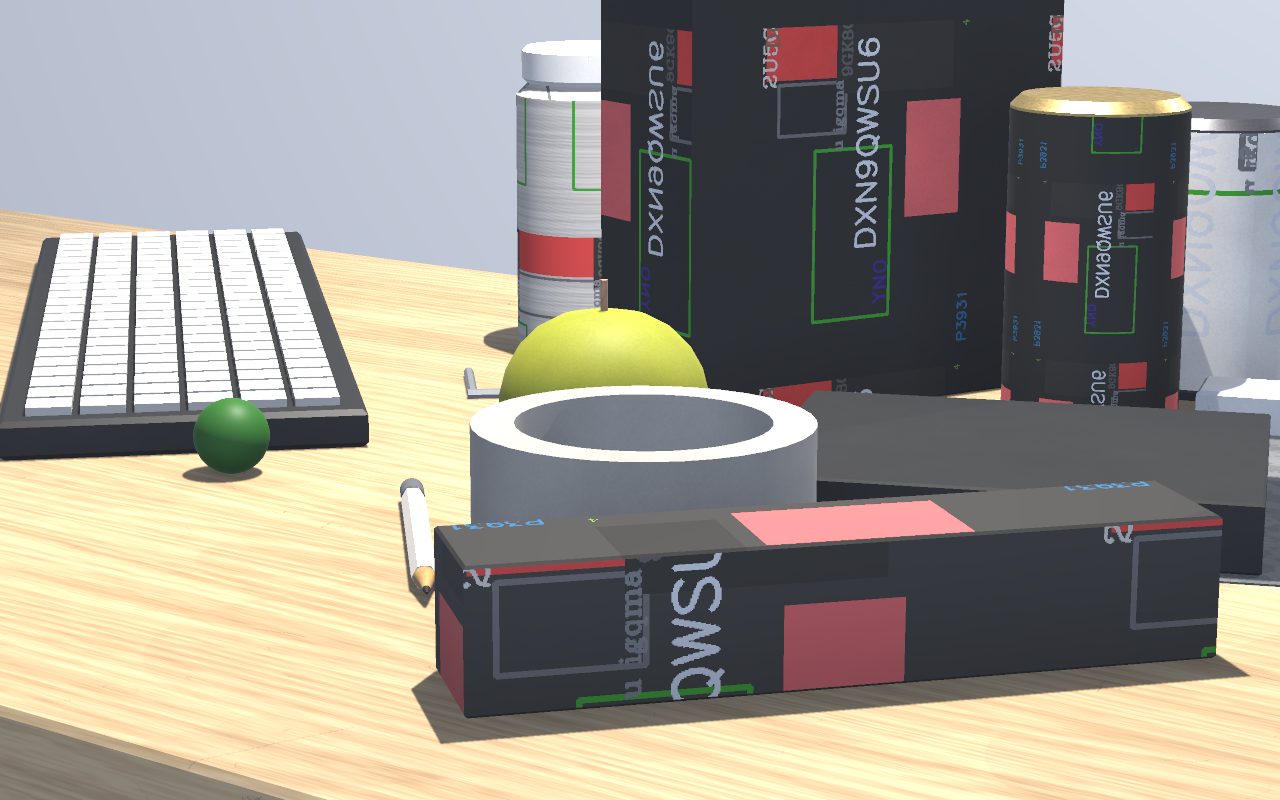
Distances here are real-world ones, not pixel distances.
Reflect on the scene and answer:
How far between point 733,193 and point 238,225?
3139 mm

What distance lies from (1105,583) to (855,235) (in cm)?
32.4

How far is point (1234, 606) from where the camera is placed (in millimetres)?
766

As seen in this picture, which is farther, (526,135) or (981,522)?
(526,135)

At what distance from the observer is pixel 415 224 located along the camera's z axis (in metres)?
3.956

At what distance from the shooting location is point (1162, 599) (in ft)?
2.329

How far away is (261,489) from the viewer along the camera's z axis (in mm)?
898

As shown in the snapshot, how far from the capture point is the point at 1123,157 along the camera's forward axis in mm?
951

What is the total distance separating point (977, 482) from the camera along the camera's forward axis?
815 mm

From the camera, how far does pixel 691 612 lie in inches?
26.65

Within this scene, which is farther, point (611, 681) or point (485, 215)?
point (485, 215)

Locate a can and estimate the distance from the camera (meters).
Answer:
(1095, 246), 0.959 meters

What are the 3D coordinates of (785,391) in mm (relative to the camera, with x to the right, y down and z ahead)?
(55, -3, 1003)

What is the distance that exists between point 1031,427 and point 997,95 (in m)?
0.189

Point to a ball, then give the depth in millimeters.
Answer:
(231, 435), 905 millimeters

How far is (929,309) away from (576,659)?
39.5cm

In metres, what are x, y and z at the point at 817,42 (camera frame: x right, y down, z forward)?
(0.065, -0.132, 0.982)

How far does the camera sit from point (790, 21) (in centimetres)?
97.4
